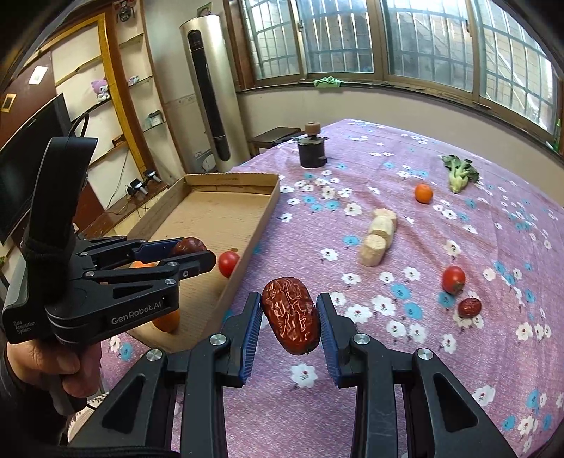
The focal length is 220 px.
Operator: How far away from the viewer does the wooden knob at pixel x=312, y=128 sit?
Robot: roughly 39.1 centimeters
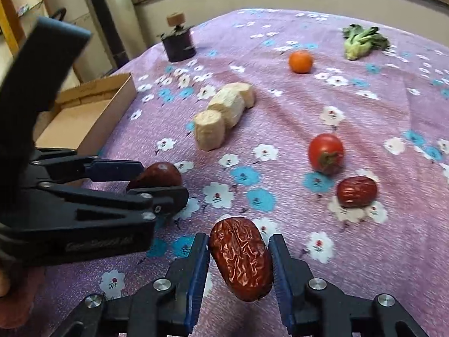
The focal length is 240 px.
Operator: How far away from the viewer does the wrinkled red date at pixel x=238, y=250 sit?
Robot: roughly 10.7 centimeters
